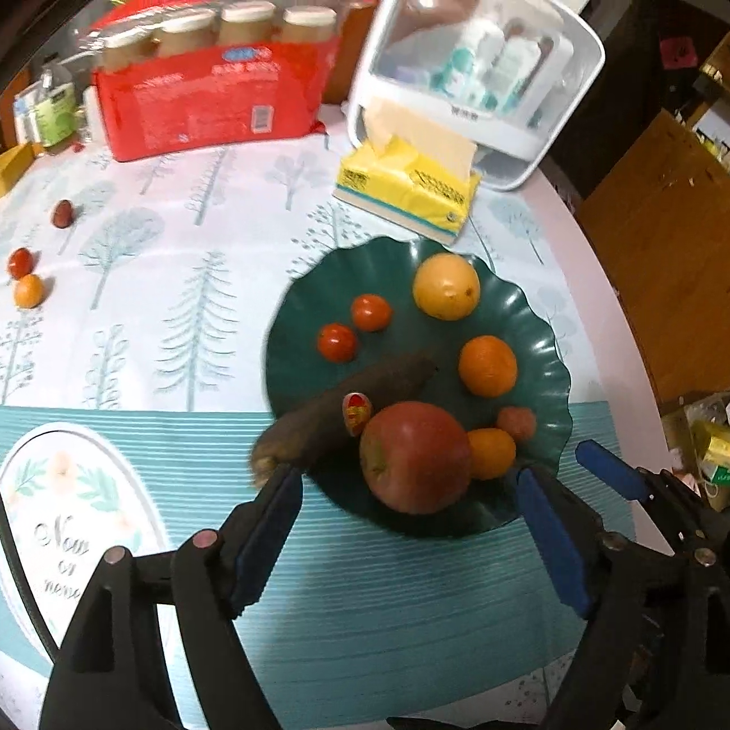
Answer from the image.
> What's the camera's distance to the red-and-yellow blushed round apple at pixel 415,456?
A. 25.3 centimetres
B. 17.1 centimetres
B
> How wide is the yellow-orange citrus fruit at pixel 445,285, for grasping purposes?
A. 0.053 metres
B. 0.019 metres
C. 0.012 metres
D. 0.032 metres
A
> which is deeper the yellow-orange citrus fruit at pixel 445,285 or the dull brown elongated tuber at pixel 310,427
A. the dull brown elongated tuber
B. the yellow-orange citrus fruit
B
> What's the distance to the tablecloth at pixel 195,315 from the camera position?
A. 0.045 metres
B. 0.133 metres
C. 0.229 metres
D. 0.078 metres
C
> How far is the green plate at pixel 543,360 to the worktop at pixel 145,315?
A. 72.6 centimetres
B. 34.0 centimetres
B
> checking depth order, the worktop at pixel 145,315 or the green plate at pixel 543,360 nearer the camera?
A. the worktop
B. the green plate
A
